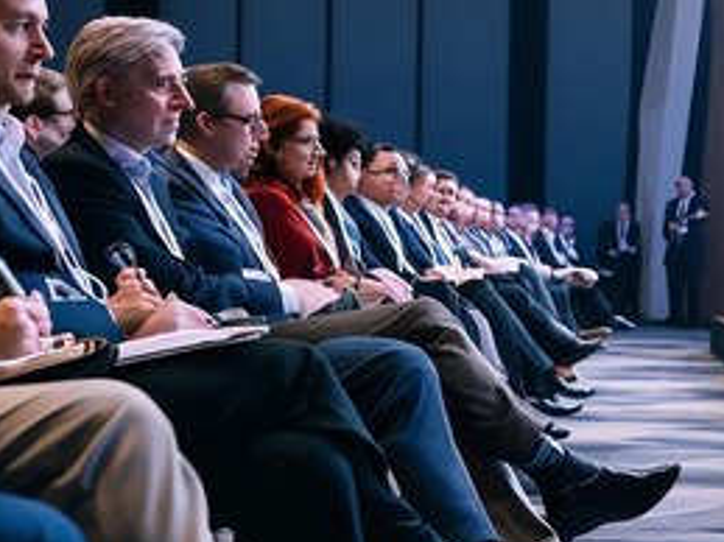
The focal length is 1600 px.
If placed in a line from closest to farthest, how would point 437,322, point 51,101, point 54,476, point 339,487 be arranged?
point 54,476 < point 339,487 < point 437,322 < point 51,101

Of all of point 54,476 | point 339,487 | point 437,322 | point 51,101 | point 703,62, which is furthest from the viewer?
point 703,62

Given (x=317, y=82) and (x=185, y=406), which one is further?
(x=317, y=82)

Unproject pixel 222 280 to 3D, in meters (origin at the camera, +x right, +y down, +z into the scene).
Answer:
(-0.25, 0.02, 2.85)

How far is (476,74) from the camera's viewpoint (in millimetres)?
14095

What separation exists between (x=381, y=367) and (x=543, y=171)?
12186mm

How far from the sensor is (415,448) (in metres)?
2.11

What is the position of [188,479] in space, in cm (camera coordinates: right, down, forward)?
(-15, 18, 139)

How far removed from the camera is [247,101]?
3.29 m

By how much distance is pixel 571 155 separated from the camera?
14.2m

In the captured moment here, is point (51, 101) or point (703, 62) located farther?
point (703, 62)

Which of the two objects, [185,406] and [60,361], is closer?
[60,361]

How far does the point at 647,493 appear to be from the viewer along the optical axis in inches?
110

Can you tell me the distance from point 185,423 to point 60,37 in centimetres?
1316

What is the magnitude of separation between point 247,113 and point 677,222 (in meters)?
10.3

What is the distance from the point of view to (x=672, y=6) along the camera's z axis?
13.7 m

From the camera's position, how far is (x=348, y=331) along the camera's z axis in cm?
257

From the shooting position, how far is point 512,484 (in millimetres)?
2445

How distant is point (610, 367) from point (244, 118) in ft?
19.7

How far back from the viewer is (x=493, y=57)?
1407 centimetres

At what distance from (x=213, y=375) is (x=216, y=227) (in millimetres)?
1378

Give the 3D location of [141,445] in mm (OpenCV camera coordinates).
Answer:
(-182, 144, 1339)

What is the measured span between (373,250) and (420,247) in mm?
1036
